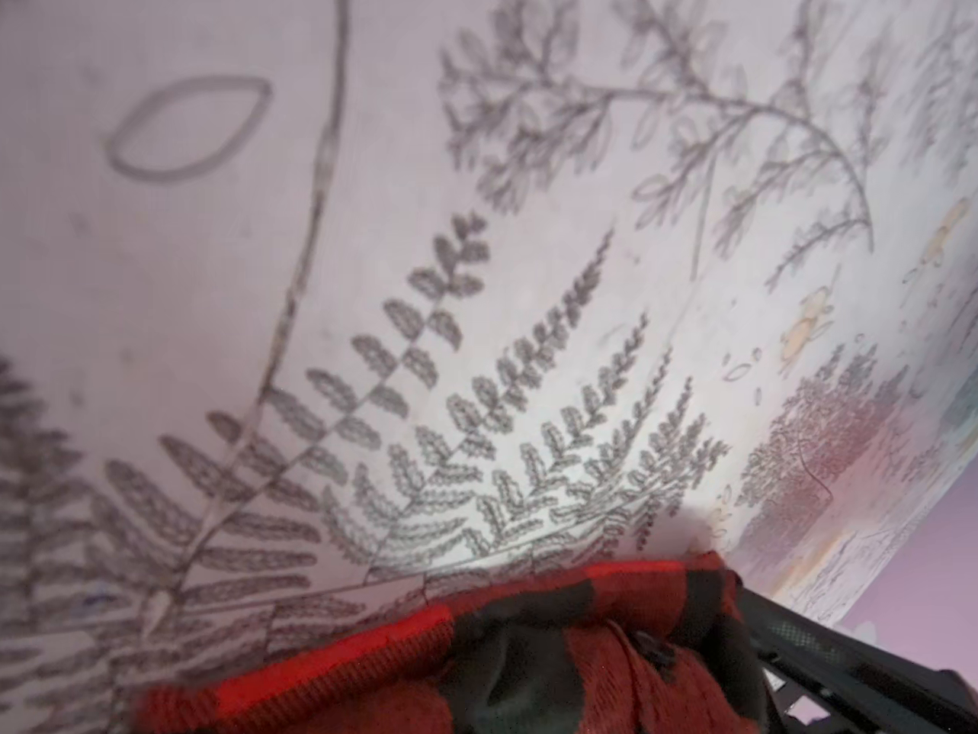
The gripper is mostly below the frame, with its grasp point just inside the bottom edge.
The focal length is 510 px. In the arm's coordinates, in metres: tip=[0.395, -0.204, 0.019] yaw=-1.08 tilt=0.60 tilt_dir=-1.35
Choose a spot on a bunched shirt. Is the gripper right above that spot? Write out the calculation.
Bunched shirt: at (565, 721)
Where the gripper would land: (418, 688)
Gap right in the image ~ 0.019 m
Gap up in the image ~ 0.004 m
Image right, in the arm's axes = (cos(yaw), sin(yaw)) = (cos(-1.08), sin(-1.08)) = (0.471, -0.882)
Image up, in the arm's axes = (-sin(yaw), cos(yaw)) = (0.882, 0.471)
Move = gap right * image right + gap up * image up = 0.019 * (0.471, -0.882) + 0.004 * (0.882, 0.471) = (0.012, -0.015) m
Goal = tip + move = (0.395, -0.204) + (0.012, -0.015) = (0.407, -0.219) m
Distance to move = sqrt(0.012**2 + (-0.015)**2) = 0.019 m
Lined up (within 0.02 m)? 0.019 < 0.02, so yes
